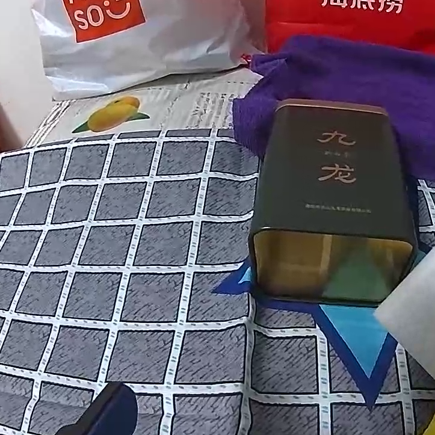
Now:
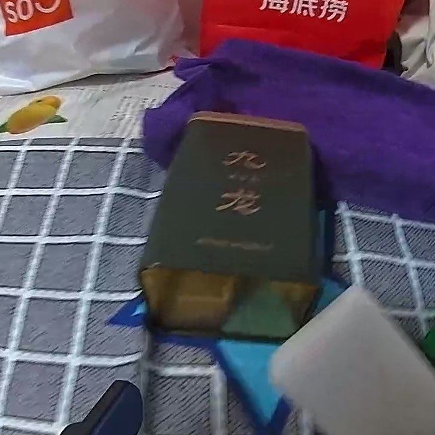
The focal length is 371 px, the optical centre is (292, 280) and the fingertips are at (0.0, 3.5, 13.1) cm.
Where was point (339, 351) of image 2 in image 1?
out of view
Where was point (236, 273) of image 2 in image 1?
[342, 235]
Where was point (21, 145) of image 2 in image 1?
[110, 139]
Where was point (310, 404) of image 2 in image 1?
[413, 349]
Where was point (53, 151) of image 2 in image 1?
[143, 142]
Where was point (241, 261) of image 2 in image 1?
[346, 223]
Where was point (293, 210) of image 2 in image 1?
[386, 180]
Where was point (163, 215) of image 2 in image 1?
[266, 188]
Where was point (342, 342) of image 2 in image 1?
out of view
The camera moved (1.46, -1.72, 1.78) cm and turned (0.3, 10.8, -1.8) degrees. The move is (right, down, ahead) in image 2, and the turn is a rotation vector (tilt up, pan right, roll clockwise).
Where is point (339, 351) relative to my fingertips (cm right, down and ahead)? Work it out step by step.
In image 1: out of view, so can't triangulate
Estimated depth: about 13.8 cm
Right of the camera = (x - centre x) * depth / focal length = (339 - 292) * 13.8 / 371 = 1.7 cm
Down from the camera = (y - centre y) * depth / focal length = (351 - 280) * 13.8 / 371 = 2.6 cm
From the fingertips = (right, down, depth) - fingertips = (1.7, 2.6, 13.8) - (0.0, 3.5, 13.1) = (1.7, -0.9, 0.7) cm
Between the fingers? maybe
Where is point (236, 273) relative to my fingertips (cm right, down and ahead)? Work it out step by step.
In image 1: (342, 235)
Lens distortion: small
Without the rotation = (342, 235) rotated by (-0.3, -10.8, 1.8) degrees = (273, 238)
Shift in x = 273 - 236 = 37 px
Pixels from centre = 273 - 292 = -19 px
Depth = (focal length * move right - pixels from centre * move ahead) / shift = (371 * 1.46 - (-19) * 1.78) / 37 = (541.66 - (-33.82)) / 37 = 575.48 / 37 = 15.6 cm
Right of the camera = (x - centre x) * depth / focal length = (236 - 292) * 15.6 / 371 = -2.4 cm
Down from the camera = (y - centre y) * depth / focal length = (273 - 280) * 15.6 / 371 = -0.3 cm
From the fingertips = (right, down, depth) - fingertips = (-2.4, -0.3, 15.6) - (0.0, 3.5, 13.1) = (-2.4, -3.8, 2.5) cm
Between the fingers? no
